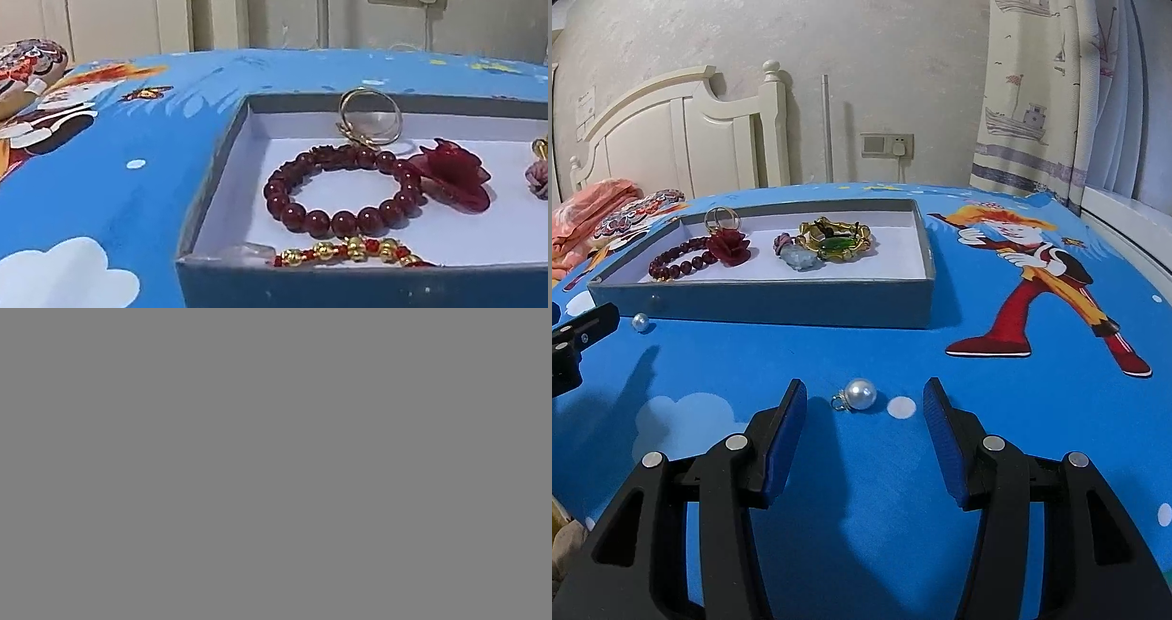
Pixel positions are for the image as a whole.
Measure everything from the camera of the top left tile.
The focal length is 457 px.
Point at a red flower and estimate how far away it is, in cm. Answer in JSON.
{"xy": [450, 182], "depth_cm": 22.1}
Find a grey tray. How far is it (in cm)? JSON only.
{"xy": [462, 295], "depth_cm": 14.5}
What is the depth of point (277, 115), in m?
0.288
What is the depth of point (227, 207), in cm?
20.6
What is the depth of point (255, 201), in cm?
22.9
